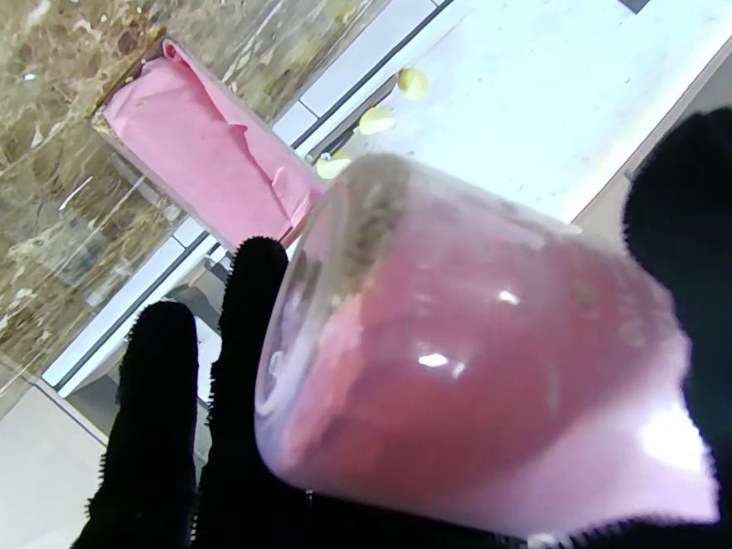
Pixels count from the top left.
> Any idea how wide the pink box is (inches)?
2.2 inches.
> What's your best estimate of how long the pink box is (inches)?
4.0 inches.
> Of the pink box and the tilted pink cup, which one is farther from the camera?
The pink box.
